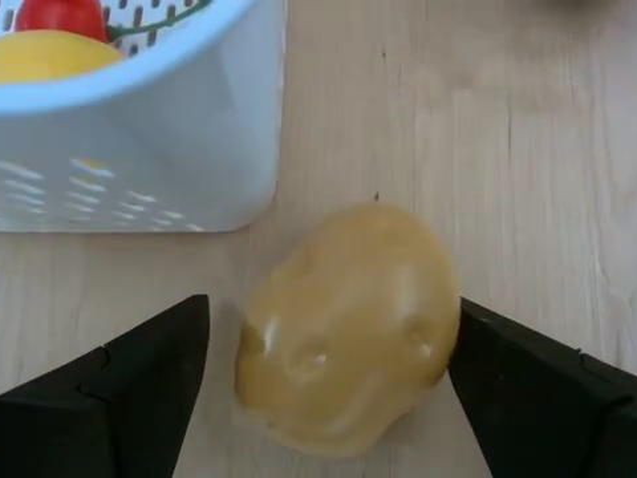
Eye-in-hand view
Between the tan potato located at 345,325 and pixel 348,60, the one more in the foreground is the tan potato located at 345,325.
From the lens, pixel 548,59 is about 0.131 m away.
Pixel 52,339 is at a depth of 0.111 m.
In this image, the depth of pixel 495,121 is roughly 0.126 m.
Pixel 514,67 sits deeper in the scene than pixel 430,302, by 0.044 m.
